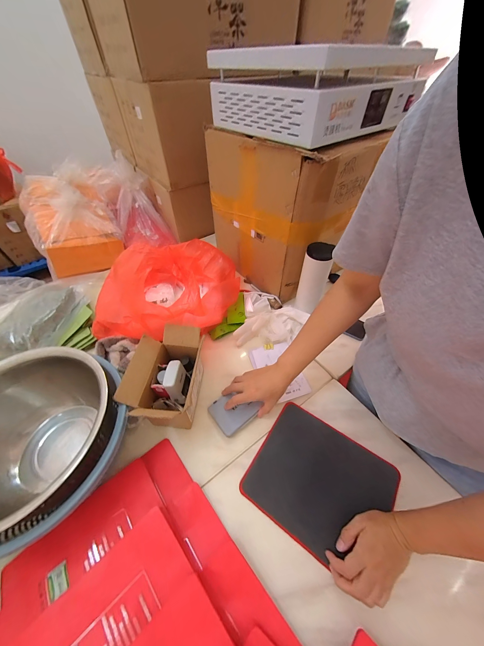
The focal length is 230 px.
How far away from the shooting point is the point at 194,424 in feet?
1.67

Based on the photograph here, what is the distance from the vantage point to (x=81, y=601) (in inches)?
12.66

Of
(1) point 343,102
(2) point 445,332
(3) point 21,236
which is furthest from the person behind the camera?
(3) point 21,236

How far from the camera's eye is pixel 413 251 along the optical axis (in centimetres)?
22.9

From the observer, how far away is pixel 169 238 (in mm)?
993

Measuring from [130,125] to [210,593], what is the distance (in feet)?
4.13

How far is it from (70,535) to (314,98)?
2.764ft

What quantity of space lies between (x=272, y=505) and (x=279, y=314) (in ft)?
1.42

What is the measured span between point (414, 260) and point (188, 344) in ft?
1.38

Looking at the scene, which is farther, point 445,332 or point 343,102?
point 343,102

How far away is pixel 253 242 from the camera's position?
0.68 metres

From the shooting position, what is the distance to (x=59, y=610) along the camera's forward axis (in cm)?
31.5

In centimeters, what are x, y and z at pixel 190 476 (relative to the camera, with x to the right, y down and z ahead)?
(-9.8, 29.0, 43.5)

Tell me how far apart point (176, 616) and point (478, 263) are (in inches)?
21.52

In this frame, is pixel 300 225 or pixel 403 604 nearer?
pixel 403 604

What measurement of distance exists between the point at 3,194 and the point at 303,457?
2509mm

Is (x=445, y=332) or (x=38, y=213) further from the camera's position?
(x=38, y=213)

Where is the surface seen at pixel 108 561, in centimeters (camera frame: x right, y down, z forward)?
(-20.2, 36.1, 35.0)

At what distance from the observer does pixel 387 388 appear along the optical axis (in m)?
0.41

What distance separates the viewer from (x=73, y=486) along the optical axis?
381 mm

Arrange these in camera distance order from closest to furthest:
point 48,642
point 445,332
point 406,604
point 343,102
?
1. point 445,332
2. point 48,642
3. point 406,604
4. point 343,102

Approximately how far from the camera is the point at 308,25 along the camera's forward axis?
31.13 inches

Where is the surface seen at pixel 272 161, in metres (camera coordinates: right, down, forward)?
(0.066, -0.357, 0.510)
